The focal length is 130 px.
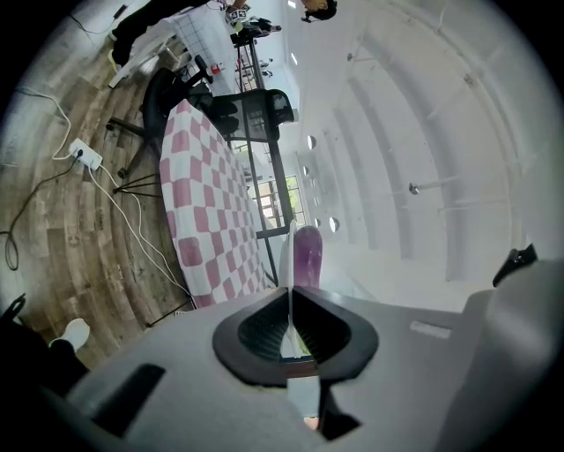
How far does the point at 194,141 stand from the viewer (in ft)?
1.281

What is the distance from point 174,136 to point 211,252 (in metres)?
0.428

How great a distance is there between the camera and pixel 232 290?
0.482 m

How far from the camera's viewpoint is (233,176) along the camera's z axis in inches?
29.50

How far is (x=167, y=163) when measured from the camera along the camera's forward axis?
0.334 metres

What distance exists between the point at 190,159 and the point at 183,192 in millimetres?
129

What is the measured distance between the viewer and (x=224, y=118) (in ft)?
2.568

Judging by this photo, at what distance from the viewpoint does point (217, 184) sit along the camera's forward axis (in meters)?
0.546

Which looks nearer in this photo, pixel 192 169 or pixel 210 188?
pixel 192 169

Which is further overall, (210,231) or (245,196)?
(245,196)

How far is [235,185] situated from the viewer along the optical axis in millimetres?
769

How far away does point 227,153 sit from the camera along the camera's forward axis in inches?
27.33

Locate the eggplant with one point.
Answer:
(307, 256)

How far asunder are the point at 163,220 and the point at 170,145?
89.6 centimetres

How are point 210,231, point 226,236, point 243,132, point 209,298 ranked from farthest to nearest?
point 243,132 > point 226,236 > point 210,231 > point 209,298

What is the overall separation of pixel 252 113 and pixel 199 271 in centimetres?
108.7

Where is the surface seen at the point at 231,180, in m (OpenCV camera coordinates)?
(-0.292, -0.249, 0.708)

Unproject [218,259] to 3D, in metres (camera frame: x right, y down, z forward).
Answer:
(-0.236, 0.130, 0.448)
